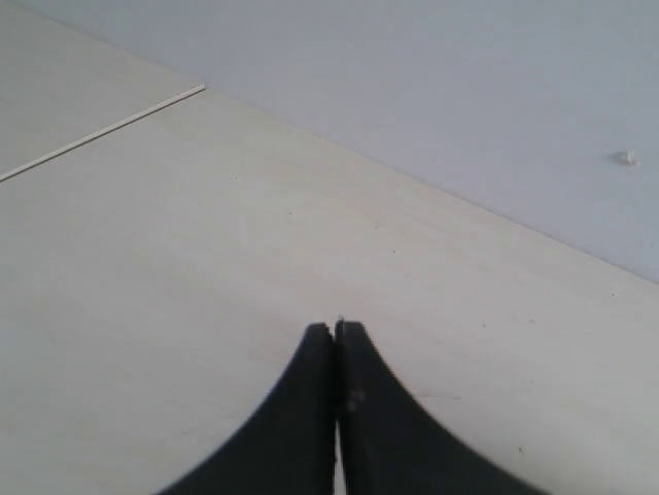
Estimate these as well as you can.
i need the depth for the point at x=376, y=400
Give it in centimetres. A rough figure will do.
8 centimetres
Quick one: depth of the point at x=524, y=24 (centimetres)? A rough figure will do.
53 centimetres
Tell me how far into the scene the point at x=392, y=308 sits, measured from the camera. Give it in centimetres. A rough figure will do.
44 centimetres
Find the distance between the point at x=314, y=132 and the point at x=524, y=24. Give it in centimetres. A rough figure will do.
28 centimetres
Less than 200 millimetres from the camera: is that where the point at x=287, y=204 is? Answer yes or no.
no
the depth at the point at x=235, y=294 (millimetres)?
397 millimetres
